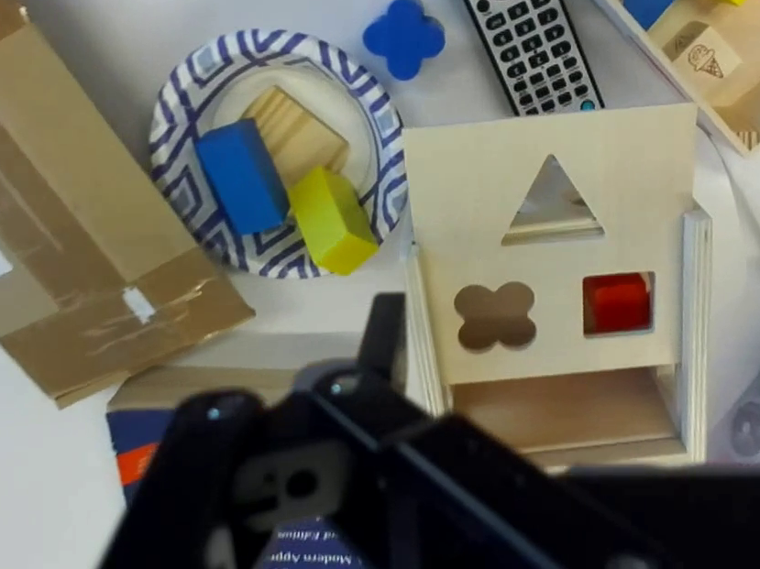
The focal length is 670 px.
The blue block at column 405, row 38 width?
[a] 1.7 cm [b] 3.2 cm
Answer: [b]
How far away does the blue block at column 405, row 38 sit from the point where this was shot?
[a] 35.3 cm [b] 49.5 cm
Answer: [a]
How far is the red block at column 621, row 302 from where the picture was taken?
[a] 32.2 cm [b] 51.3 cm [c] 81.8 cm
Answer: [a]
Depth of the remote from the viewer?
[a] 25.8 cm [b] 12.7 cm [c] 18.1 cm [d] 36.6 cm
Answer: [d]
